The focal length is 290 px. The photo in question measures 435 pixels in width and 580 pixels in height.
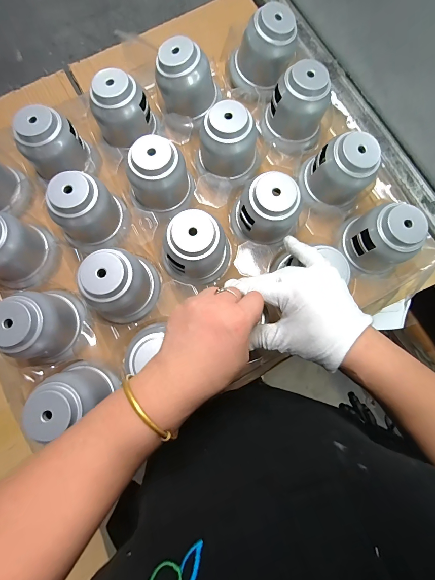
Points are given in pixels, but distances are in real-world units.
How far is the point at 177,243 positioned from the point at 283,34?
1.033ft

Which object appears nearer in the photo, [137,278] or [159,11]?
[137,278]

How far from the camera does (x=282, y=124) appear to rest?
392 mm

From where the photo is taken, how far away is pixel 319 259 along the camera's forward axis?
29.2cm

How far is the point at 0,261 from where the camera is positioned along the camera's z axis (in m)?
0.34

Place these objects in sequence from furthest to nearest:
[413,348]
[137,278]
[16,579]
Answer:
1. [413,348]
2. [137,278]
3. [16,579]

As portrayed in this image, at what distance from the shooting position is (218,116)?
344mm

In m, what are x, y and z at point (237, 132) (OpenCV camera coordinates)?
(0.024, -0.192, 0.346)

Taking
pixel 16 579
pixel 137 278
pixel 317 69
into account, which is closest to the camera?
pixel 16 579

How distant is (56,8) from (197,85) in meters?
0.52

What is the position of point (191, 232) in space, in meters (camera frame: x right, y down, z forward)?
(-0.028, -0.063, 0.313)

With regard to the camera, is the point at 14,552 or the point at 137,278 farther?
the point at 137,278

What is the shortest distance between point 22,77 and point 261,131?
0.54m

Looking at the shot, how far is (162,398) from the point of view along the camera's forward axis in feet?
0.68

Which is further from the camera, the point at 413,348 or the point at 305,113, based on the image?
the point at 413,348

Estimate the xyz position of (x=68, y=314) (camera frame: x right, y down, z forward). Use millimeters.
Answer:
(-189, 31, 360)

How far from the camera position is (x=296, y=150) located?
1.308ft

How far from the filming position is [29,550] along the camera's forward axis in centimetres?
16.4

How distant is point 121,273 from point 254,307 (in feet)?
0.49

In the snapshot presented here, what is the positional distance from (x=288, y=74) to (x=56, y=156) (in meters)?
0.32

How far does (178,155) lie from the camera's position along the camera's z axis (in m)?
0.35

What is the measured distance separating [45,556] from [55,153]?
0.41 m

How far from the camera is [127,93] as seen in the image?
1.190 feet
